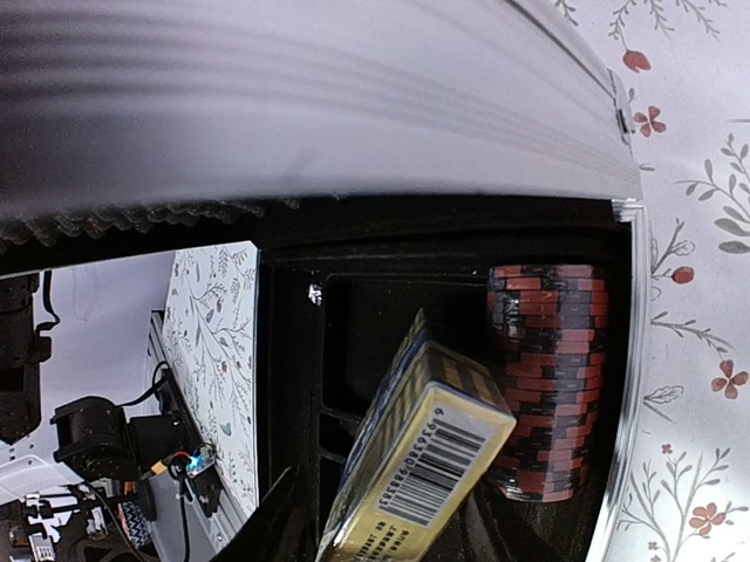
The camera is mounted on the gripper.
In this image, the flowered table cloth at 677,55 sits on the gripper's right.
The flowered table cloth at 677,55 appears at a camera distance of 4.0 in.
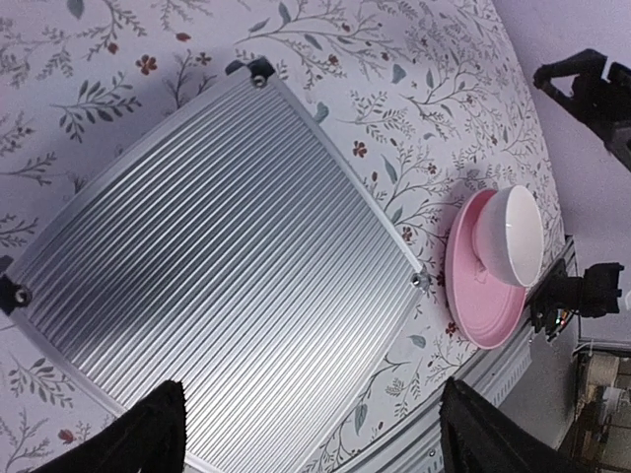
In this image, the bowl at 494,238 sits on the gripper's right.
The bowl at 494,238 appears at a camera distance of 12.6 in.
